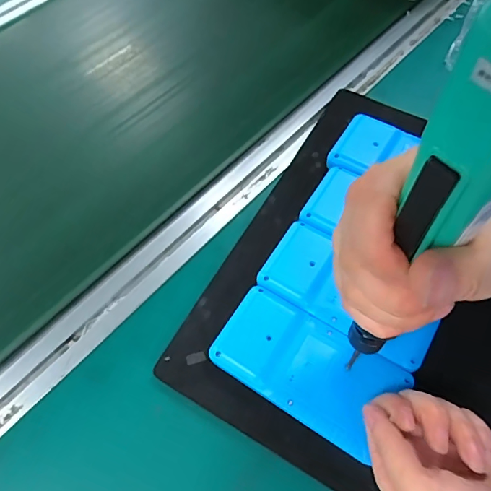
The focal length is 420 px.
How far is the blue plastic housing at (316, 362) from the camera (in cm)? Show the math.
Edge pixels: (208, 350), (369, 457)
Physical span ≈ 14.1 cm
Span in pixels = √((369 − 208)² + (457 − 350)²) = 193 px
Depth = focal length × physical span / span in pixels = 420 × 14.1 / 193 = 30.7 cm
